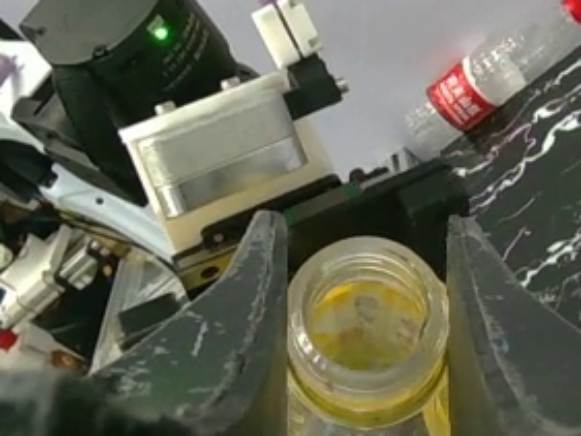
Where along the depth axis is the point at column 579, row 346, counting from the camera? Measure in centimetres.
Answer: 8.4
Find out if the point at column 143, row 19 is farther than 60 centimetres from the camera
True or false?
Answer: False.
Of the two, the point at column 102, row 54 and the point at column 331, row 54, which is closest to the camera?
Answer: point at column 102, row 54
Quick sanity check: the point at column 449, row 110 more than 200 centimetres out from the camera? True or false?
Answer: False.
How much distance separates the camera from the point at column 98, row 106? Measure in centimetres.
Answer: 30.5
Find the distance between the point at column 331, row 54 and the point at column 143, row 19. Measure in centimetres.
Answer: 59.8
